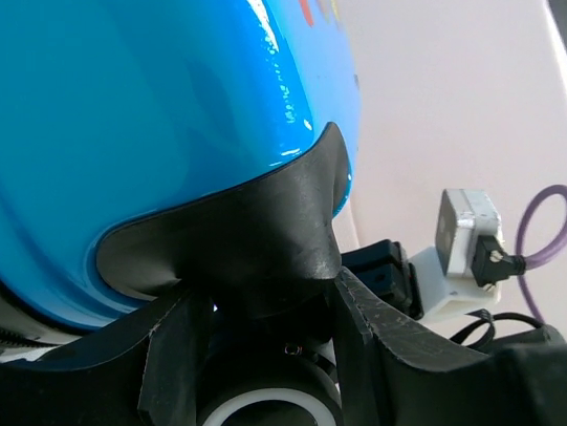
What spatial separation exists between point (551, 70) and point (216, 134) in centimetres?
73.9

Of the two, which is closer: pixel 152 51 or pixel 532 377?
pixel 532 377

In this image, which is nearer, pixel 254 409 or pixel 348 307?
pixel 348 307

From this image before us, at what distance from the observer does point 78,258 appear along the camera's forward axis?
118mm

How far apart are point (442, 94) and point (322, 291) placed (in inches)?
26.41

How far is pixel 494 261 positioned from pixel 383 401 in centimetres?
16.9

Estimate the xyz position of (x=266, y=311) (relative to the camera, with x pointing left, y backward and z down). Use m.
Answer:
(0.005, -0.127, 0.031)

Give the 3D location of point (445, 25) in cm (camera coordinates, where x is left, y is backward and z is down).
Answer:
(-27.2, -69.1, -31.3)

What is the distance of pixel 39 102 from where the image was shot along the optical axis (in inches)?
3.82

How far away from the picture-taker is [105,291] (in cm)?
12.7

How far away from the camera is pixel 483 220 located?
210 millimetres

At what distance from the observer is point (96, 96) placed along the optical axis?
0.317 feet

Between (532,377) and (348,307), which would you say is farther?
(348,307)

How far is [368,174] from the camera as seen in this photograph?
0.754 m

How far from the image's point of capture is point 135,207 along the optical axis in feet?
0.362

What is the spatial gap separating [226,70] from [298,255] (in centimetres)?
5.4

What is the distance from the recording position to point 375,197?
0.755 m

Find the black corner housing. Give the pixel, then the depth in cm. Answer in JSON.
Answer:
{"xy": [232, 243], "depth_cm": 11.5}
